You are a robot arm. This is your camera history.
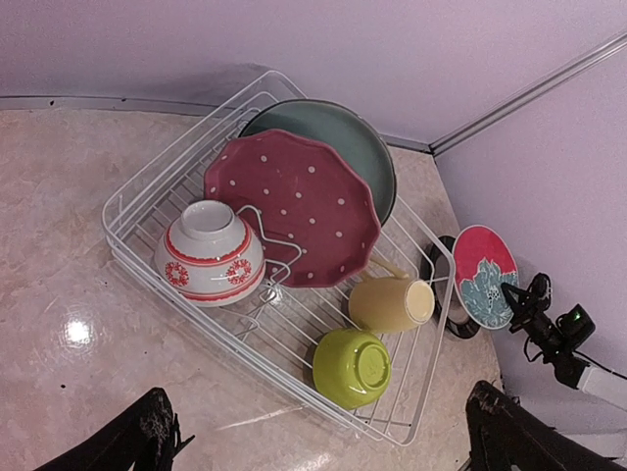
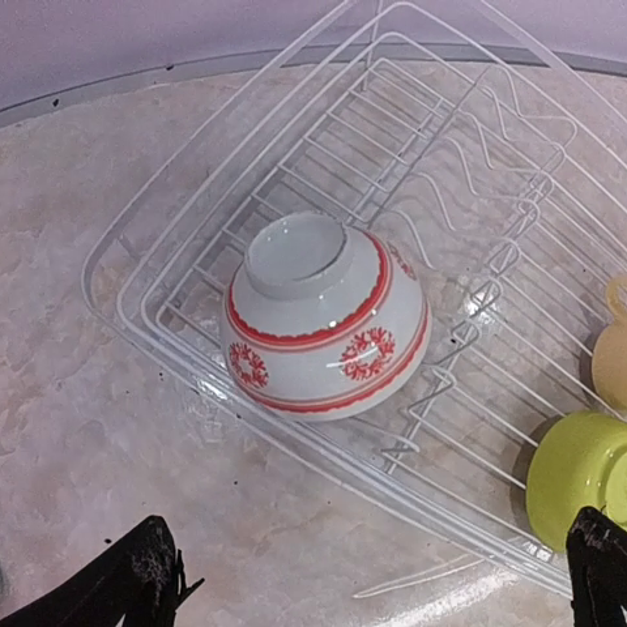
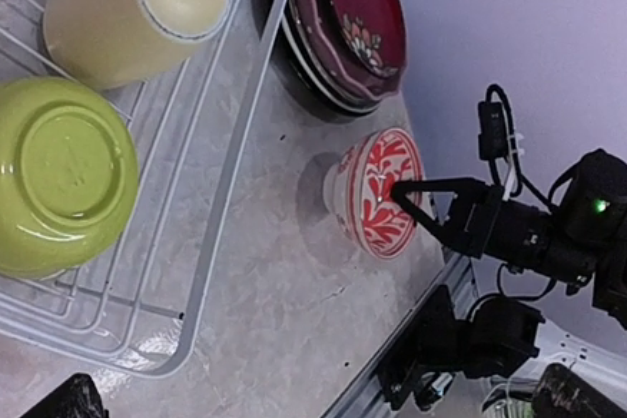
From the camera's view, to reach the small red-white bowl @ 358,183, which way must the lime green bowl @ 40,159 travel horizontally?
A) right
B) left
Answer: A
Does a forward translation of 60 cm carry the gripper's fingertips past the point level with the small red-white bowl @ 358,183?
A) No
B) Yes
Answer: B
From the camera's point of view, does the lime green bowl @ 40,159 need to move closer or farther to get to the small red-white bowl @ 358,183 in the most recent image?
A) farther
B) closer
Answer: A
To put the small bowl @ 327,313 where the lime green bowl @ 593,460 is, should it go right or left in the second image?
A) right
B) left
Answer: A
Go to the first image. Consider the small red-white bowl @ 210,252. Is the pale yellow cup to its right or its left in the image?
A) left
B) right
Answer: B
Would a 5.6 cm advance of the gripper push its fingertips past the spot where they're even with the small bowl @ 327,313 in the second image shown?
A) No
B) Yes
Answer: A
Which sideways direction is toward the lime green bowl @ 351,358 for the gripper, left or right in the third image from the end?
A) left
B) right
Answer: B
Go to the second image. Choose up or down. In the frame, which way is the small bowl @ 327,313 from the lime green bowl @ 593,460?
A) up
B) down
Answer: A
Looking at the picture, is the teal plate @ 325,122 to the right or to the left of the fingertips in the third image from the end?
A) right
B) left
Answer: A
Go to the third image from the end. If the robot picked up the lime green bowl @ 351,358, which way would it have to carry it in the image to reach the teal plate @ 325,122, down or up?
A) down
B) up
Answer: B
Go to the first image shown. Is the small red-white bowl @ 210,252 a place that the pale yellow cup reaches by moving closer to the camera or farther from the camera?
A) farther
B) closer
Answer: B
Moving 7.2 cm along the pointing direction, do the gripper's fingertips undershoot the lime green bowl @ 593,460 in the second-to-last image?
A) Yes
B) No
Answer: A
